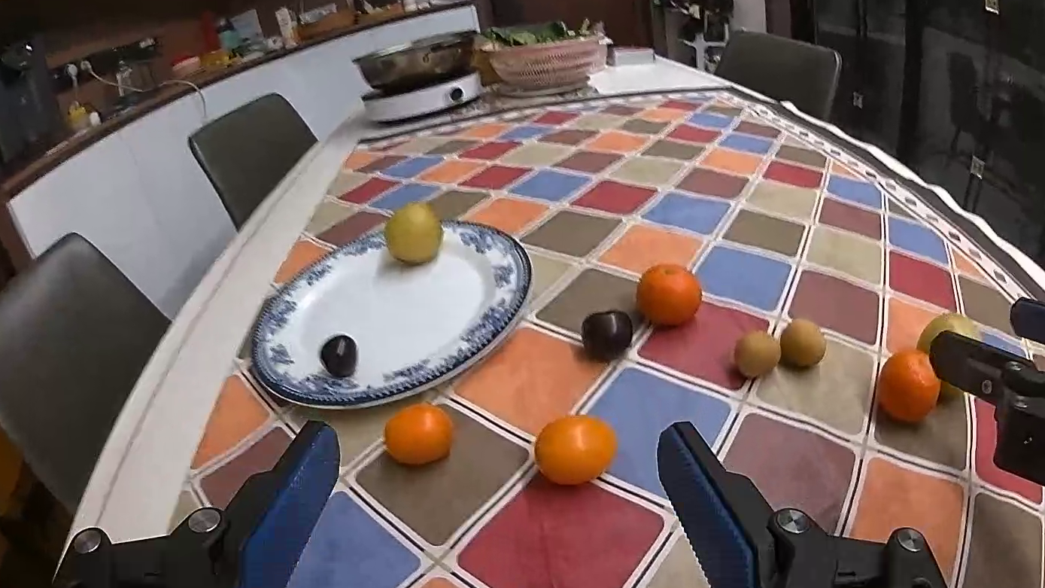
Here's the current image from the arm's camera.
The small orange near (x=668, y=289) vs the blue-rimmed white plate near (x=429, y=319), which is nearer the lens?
The small orange.
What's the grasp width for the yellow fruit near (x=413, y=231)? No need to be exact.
5cm.
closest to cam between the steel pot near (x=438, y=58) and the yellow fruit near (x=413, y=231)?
The yellow fruit.
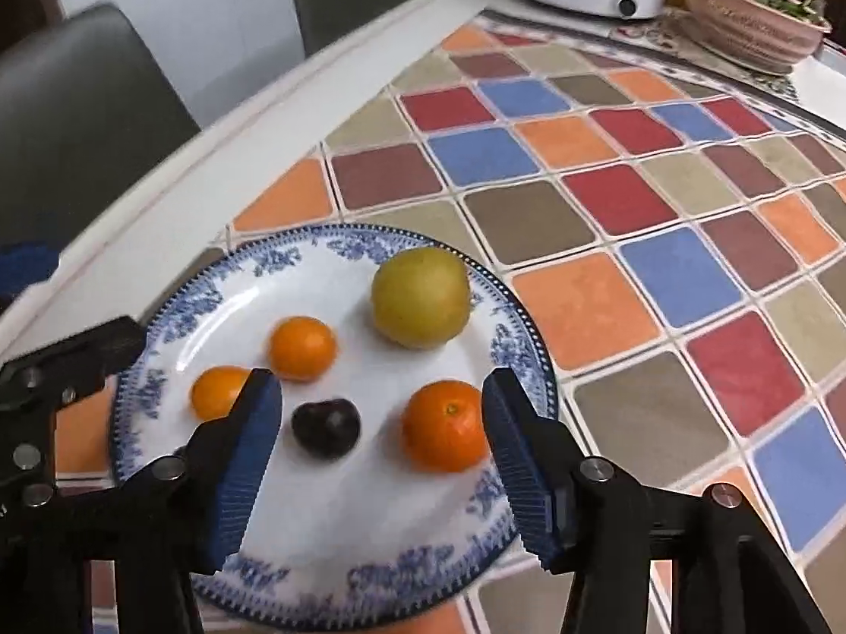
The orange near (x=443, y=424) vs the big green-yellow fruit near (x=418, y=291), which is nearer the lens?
The orange.
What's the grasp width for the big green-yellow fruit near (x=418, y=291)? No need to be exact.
4cm.
